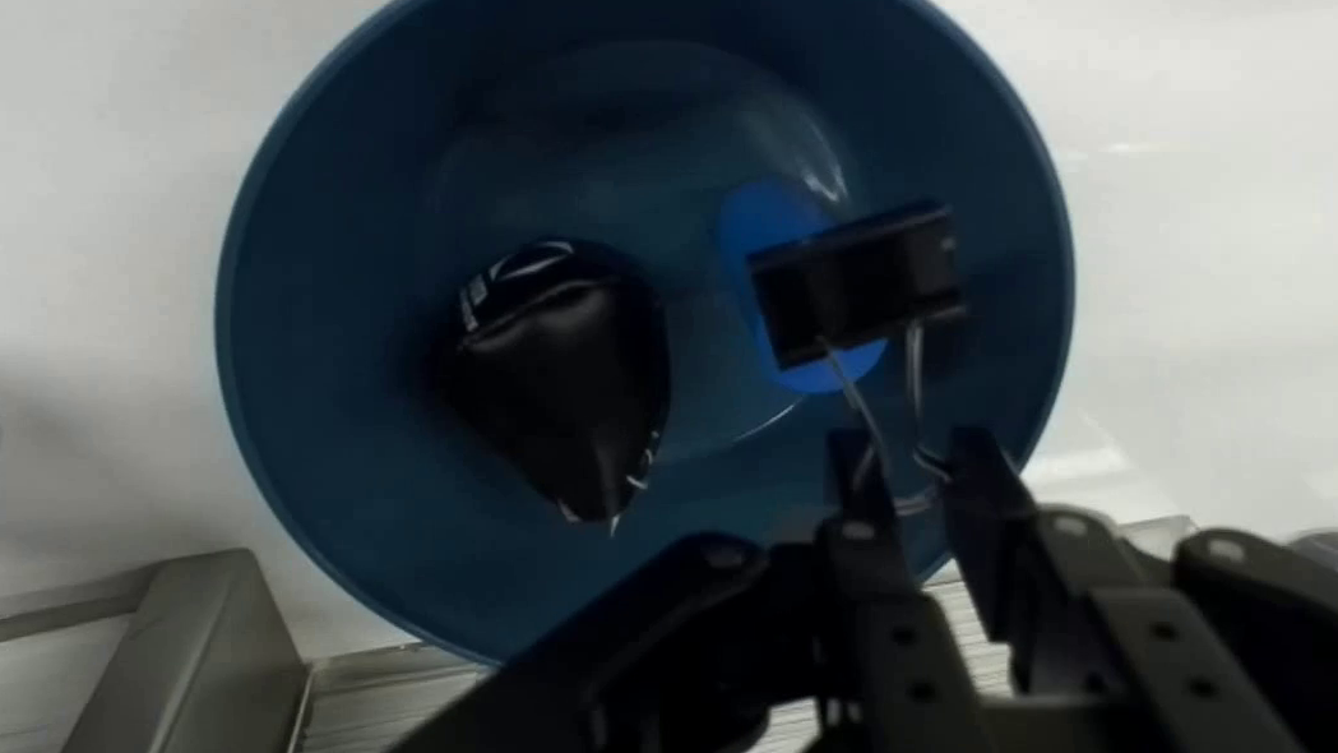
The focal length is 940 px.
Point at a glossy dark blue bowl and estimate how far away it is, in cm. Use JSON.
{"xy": [635, 64], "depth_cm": 22.7}
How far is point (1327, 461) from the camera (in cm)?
34.8
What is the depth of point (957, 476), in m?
0.159
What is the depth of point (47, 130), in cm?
21.4
